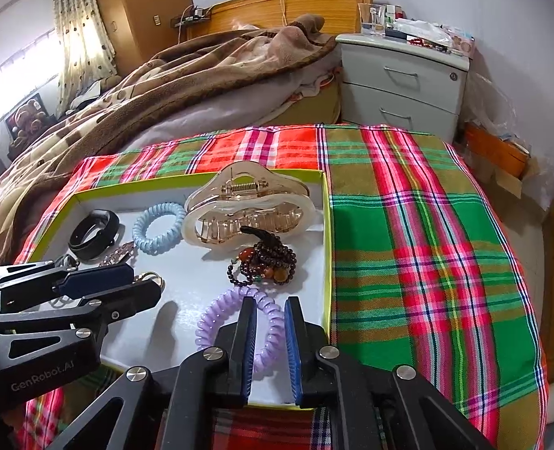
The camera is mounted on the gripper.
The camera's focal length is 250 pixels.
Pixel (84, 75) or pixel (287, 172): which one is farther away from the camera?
Pixel (84, 75).
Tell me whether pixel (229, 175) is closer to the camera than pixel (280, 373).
No.
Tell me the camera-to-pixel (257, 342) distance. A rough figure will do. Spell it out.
One hundred twenty-eight millimetres.
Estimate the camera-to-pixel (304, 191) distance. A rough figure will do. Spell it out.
One hundred sixty-six millimetres.
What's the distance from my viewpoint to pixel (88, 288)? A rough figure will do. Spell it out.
One hundred twenty-eight millimetres.
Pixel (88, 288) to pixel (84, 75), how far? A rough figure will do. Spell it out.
Two thousand five hundred ninety-two millimetres.
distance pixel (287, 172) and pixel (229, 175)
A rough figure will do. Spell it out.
Forty-three millimetres.
